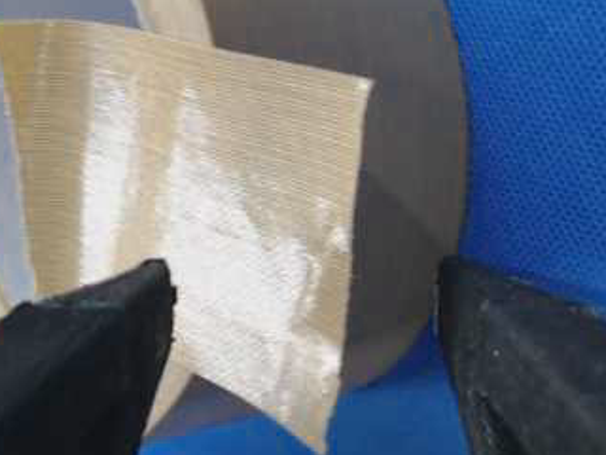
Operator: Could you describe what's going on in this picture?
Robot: This is a close-up of a shiny, ridged tan strip lying across a rounded grey object. A bright blue textured surface is underneath, and two dark gripper fingers reach in from the lower left and lower right.
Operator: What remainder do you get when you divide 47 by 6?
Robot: 5
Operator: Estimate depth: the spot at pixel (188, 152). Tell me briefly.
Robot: Its depth is about 152 mm.
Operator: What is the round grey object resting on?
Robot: It is resting on a bright blue textured surface.
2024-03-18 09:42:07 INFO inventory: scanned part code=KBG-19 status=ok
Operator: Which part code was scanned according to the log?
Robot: KBG-19
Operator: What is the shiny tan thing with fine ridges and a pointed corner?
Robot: It looks like a loose piece of tape.
